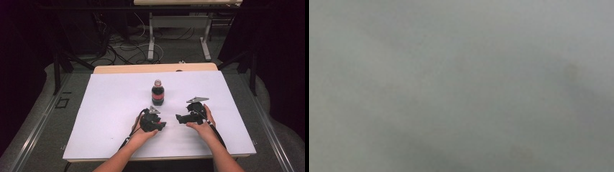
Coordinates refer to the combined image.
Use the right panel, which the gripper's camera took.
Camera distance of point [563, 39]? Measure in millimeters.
150 mm
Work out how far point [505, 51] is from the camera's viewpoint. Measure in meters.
0.148 m
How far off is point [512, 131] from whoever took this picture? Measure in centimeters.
13.5 cm
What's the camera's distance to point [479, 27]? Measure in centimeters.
15.2 cm
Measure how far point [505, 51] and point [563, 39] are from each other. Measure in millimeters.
26 mm
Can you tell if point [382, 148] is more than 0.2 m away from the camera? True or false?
False
